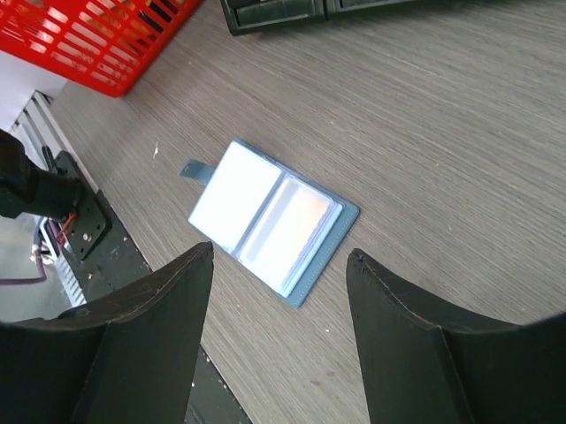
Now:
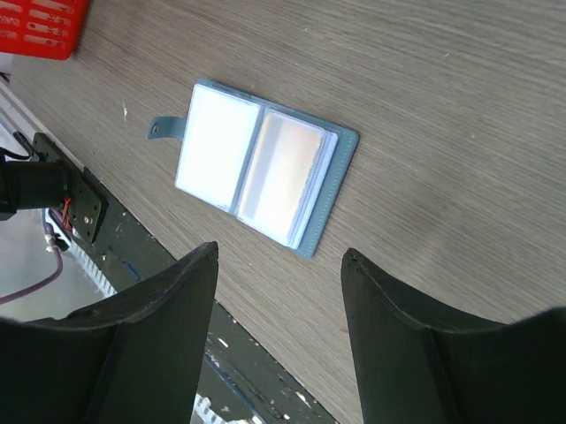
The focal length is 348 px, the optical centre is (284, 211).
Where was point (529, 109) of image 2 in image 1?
[493, 216]
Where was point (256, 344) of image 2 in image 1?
[225, 386]
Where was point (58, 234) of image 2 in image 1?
[47, 247]
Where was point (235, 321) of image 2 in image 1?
[209, 359]
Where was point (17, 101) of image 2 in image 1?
[52, 120]
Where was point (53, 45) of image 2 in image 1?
[111, 84]
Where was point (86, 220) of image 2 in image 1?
[84, 237]
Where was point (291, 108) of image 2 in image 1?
[307, 178]
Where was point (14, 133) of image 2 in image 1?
[42, 147]
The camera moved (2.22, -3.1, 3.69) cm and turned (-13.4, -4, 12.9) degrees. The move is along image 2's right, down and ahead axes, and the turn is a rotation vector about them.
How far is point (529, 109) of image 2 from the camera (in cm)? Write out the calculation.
Match in image 1: (493, 216)
Lens distortion: small
Corrected for the turn = (493, 216) rotated by (13.4, 4, -12.9) degrees = (523, 78)
Disparity in y = 78 - 109 = -31 px
Pixels from centre = 78 - 211 = -133 px
Depth = (focal length × move down - pixels from centre × move ahead) / disparity = (348 × (-3.1) - (-133) × 3.69) / (-31) = (-1078.8 - (-490.77)) / (-31) = -588.03 / (-31) = 19.0 cm
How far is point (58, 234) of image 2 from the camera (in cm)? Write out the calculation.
Match in image 1: (47, 247)
Lens distortion: small
Corrected for the turn = (47, 247) rotated by (13.4, 4, -12.9) degrees = (88, 213)
Disparity in x = 88 - 58 = 30 px
Pixels from centre = 88 - 284 = -196 px
Depth = (focal length × move right - pixels from centre × move ahead) / disparity = (348 × 2.22 - (-196) × 3.69) / 30 = (772.56 - (-723.24)) / 30 = 1495.8 / 30 = 49.9 cm
